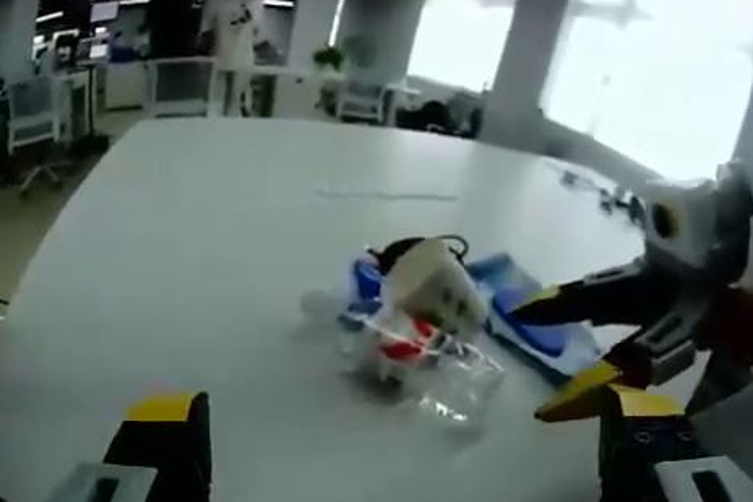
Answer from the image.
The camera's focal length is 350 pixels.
Side to side, the width of the small white cup at (430, 286) is about 0.055 m.
The camera is separated from the small white cup at (430, 286) by 0.275 m.
